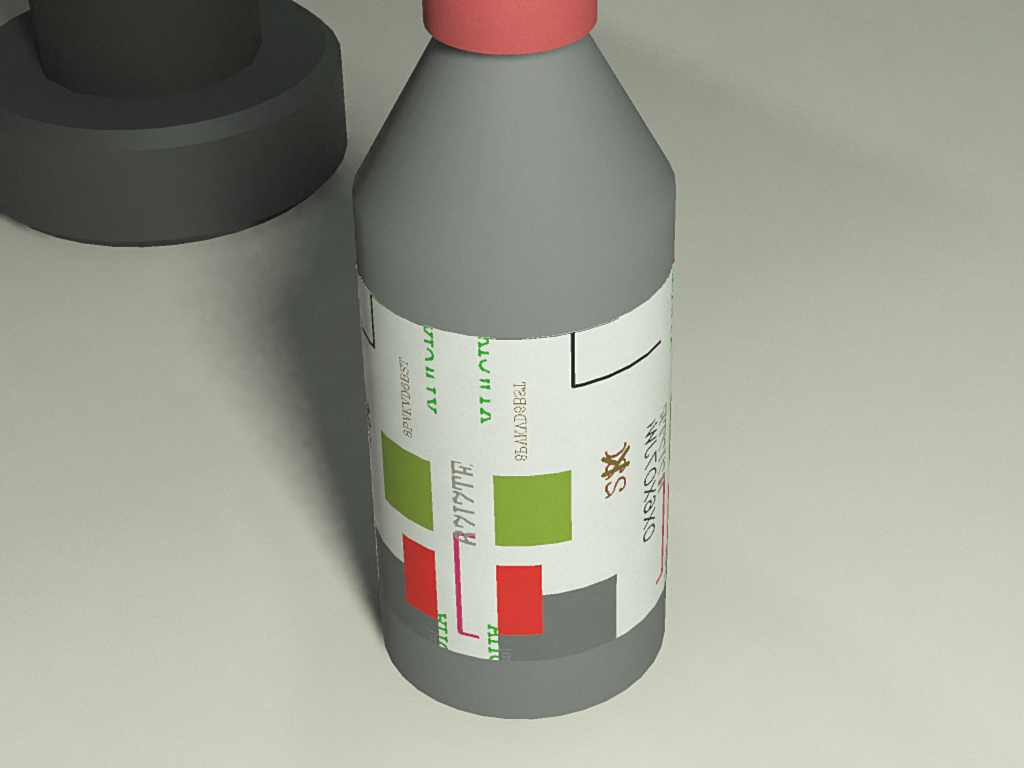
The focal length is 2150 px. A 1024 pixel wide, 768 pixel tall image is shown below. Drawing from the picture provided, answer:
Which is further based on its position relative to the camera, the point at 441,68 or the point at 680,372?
the point at 680,372

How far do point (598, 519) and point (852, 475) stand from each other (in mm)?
106

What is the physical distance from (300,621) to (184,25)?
0.191m

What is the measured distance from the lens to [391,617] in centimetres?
42.8

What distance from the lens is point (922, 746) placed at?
41.2cm

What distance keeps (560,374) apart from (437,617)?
6.3cm

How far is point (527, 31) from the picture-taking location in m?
0.356

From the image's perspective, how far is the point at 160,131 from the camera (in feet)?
1.833

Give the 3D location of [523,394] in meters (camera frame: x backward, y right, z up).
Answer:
(-0.378, 0.002, -0.002)

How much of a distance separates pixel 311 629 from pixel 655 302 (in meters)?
0.111

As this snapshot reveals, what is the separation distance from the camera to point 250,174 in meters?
0.572

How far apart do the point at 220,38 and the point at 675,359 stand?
154 mm

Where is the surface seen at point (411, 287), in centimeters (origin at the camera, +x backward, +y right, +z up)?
(-37.3, -1.7, 1.7)

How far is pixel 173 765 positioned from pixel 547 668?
0.074 metres

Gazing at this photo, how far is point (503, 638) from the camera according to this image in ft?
1.344

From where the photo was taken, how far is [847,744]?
0.413 meters

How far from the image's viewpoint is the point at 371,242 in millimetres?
378

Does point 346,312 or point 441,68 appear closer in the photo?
point 441,68

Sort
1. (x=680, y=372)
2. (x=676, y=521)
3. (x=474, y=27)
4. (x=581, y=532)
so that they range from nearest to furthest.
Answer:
(x=474, y=27) < (x=581, y=532) < (x=676, y=521) < (x=680, y=372)

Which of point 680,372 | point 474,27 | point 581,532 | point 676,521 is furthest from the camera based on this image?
point 680,372

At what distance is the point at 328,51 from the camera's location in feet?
1.961

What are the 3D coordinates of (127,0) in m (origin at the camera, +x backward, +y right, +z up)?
(-0.558, -0.100, 0.099)

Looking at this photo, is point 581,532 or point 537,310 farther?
point 581,532
